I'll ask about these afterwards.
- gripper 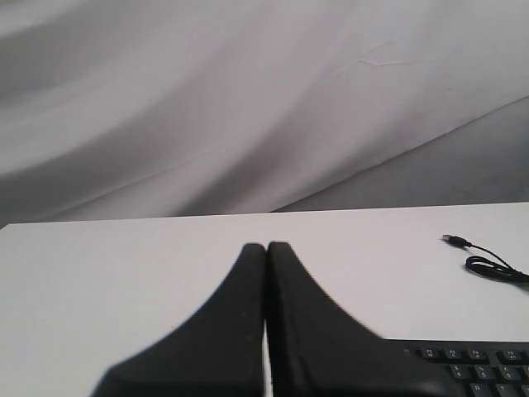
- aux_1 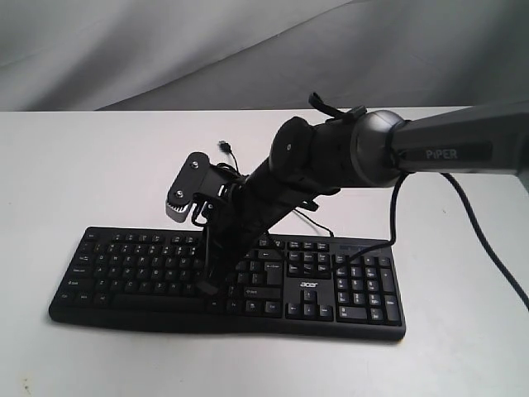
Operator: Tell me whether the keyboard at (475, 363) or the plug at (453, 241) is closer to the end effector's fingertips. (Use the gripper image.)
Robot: The keyboard
